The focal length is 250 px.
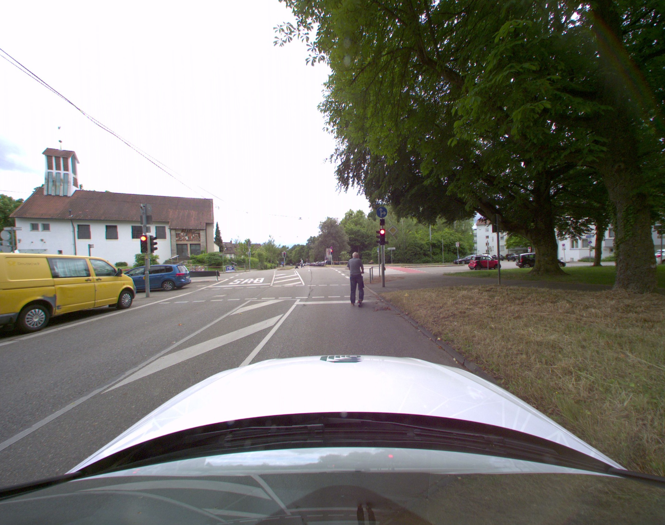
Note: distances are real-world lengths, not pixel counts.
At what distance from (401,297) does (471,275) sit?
423 inches

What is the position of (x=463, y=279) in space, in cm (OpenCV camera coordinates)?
(735, 107, 1442)

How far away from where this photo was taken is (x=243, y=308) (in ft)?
27.3

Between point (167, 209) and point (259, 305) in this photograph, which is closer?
point (259, 305)

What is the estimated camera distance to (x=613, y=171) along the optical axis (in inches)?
219

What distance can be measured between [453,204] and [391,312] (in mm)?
10884

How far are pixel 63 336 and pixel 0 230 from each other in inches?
549

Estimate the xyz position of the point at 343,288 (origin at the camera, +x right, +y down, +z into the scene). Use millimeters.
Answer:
(332, 1480, 13632)

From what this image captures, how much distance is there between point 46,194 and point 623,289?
2509 inches

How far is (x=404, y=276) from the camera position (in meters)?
19.3

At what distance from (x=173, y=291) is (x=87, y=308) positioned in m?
7.53

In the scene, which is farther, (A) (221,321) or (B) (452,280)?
(B) (452,280)

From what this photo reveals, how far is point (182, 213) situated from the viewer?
4566 cm

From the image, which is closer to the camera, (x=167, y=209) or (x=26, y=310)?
(x=26, y=310)

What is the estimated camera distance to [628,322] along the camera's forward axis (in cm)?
390

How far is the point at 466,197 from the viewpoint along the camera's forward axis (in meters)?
9.17

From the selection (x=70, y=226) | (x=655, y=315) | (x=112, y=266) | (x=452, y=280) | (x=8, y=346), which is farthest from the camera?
(x=70, y=226)

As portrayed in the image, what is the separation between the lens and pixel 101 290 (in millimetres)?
8086

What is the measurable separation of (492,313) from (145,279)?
1735 centimetres

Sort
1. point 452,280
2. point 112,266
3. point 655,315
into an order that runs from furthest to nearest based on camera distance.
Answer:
point 452,280 > point 112,266 > point 655,315

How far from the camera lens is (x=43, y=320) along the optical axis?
632 centimetres

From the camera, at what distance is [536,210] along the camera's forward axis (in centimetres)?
1319

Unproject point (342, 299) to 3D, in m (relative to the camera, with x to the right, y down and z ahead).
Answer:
(0.22, 1.50, 9.83)
